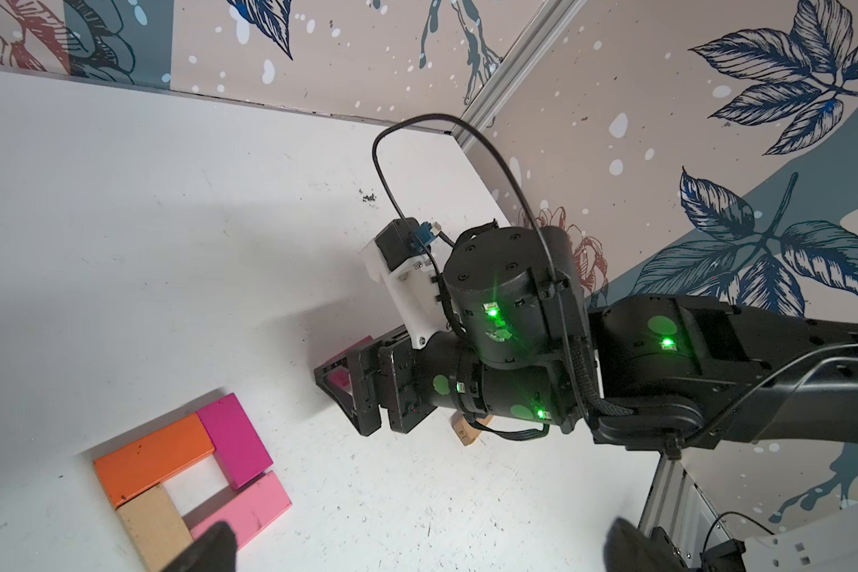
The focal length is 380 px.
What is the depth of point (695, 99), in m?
0.555
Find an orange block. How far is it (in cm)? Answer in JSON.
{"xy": [162, 453], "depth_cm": 24.5}
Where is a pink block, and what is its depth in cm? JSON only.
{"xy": [255, 507], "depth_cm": 26.2}
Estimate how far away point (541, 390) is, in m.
0.228
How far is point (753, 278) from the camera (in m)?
0.555
